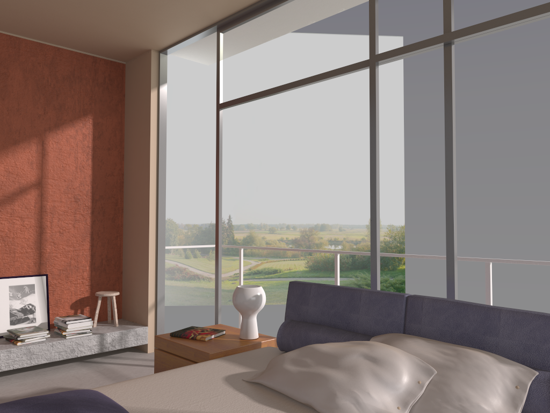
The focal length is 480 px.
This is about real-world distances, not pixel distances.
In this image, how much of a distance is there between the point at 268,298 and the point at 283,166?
20.0 ft

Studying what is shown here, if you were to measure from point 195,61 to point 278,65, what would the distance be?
17678mm

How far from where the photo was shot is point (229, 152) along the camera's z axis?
21977mm

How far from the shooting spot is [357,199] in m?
22.4

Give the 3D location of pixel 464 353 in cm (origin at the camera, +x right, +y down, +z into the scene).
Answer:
(78, 60, 197)

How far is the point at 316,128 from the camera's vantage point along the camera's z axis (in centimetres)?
2234

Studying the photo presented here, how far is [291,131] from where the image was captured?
73.0 feet

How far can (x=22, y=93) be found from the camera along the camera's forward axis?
15.3 ft

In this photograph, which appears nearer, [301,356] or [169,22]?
[301,356]

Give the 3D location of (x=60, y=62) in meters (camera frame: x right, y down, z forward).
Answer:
(-2.22, -1.49, 4.92)

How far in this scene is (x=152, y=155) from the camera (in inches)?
196

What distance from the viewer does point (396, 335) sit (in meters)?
2.28

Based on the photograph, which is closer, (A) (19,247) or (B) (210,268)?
(A) (19,247)

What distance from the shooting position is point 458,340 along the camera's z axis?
7.21 feet

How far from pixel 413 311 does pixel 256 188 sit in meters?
19.7

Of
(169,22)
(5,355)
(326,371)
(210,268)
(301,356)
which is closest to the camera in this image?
(326,371)

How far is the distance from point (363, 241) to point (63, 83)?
737 inches

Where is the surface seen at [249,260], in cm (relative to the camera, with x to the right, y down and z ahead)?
(-117, 245, 2186)

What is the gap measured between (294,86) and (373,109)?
82 cm

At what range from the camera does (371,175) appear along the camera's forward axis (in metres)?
3.10

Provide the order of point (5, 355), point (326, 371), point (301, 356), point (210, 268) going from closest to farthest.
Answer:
point (326, 371), point (301, 356), point (5, 355), point (210, 268)

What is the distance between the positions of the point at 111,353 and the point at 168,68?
19049 millimetres

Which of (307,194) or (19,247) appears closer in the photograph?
(19,247)
